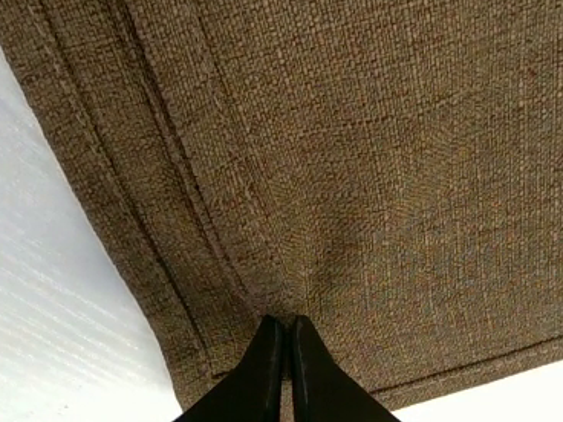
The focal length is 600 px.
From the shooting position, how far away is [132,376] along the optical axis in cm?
15.3

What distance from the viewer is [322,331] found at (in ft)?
0.499

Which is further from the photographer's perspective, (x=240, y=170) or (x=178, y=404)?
(x=178, y=404)

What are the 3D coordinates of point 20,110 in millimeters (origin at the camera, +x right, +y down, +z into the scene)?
(-48, -18, 114)

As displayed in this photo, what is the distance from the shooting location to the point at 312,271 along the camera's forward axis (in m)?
0.143

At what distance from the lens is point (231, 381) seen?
0.099 metres

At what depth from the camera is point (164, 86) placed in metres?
0.116

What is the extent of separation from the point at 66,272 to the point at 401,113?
81 millimetres

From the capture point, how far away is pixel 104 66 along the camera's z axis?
113 millimetres

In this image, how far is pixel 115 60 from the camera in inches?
4.42

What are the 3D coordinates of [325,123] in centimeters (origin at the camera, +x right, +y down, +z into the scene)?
(0.9, -1.8, 12.5)

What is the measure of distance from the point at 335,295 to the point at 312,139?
1.65 inches

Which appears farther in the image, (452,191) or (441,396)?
(441,396)

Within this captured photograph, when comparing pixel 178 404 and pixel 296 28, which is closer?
pixel 296 28

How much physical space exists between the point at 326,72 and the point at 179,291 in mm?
59

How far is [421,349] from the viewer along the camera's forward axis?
0.529 ft

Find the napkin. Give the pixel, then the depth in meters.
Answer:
(419, 118), 0.127 meters

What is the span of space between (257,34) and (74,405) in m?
0.106
